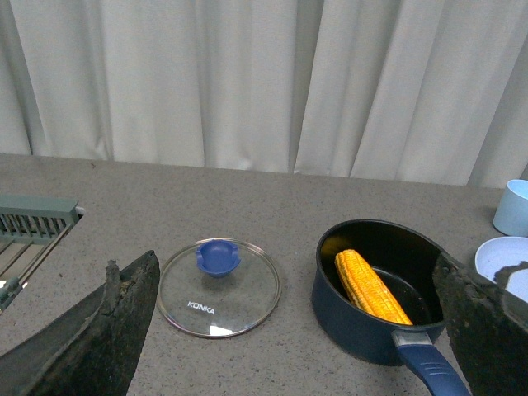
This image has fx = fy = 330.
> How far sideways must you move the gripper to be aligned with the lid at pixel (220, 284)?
Left 6.8 cm.
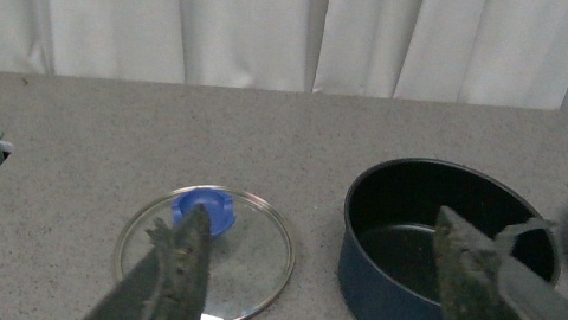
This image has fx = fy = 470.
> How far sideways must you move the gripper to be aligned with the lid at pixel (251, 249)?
Left 3.0 cm.
